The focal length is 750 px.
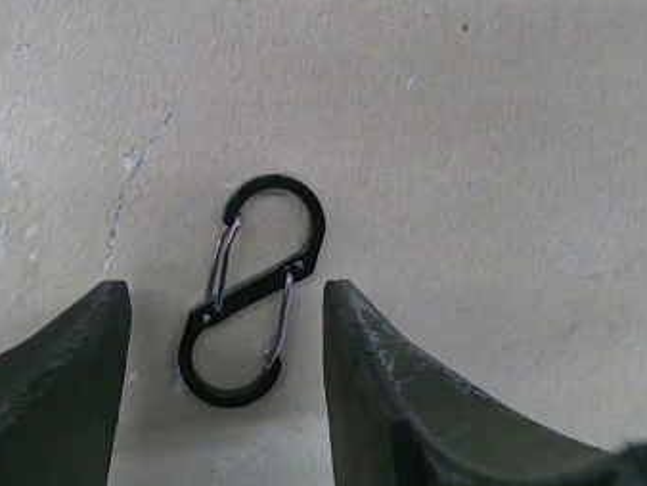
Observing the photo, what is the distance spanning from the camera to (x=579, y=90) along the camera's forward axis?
0.173 metres

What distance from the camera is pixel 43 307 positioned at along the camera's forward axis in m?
0.156

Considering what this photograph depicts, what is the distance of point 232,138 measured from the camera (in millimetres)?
159

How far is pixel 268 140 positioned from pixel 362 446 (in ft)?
0.274

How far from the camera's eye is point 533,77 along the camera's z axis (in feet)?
0.560

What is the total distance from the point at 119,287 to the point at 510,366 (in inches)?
3.71

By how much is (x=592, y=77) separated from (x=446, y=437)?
124mm

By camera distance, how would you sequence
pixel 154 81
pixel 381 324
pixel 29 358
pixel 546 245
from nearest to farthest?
1. pixel 29 358
2. pixel 381 324
3. pixel 154 81
4. pixel 546 245

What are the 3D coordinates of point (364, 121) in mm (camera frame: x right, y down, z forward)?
(9, -27, 164)

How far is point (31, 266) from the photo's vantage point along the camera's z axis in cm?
15.4

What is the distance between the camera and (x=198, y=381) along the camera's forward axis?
163 millimetres

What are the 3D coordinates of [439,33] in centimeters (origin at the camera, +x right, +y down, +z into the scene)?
(2.6, -4.7, 16.5)

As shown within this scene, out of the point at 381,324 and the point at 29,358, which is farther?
the point at 381,324

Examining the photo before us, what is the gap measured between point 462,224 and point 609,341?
4.7 cm

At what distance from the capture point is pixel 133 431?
16.4 centimetres

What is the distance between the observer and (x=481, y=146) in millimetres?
170

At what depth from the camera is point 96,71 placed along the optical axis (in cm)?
15.1

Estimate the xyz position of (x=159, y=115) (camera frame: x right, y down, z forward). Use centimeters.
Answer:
(-3.5, -2.7, 15.5)

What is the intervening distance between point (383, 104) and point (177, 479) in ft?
0.310

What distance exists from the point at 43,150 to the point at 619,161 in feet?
0.428

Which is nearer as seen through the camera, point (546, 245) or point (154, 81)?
point (154, 81)

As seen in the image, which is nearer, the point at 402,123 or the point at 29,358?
the point at 29,358

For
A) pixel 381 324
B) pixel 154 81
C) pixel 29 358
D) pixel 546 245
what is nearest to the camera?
pixel 29 358
